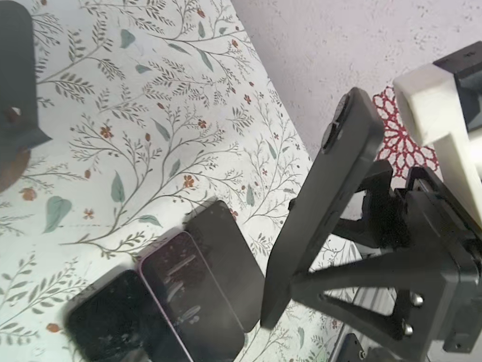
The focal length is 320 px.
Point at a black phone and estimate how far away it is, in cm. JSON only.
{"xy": [348, 139], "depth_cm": 16.3}
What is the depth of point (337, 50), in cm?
59.8
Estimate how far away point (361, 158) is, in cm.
14.1
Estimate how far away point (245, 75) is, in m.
0.560
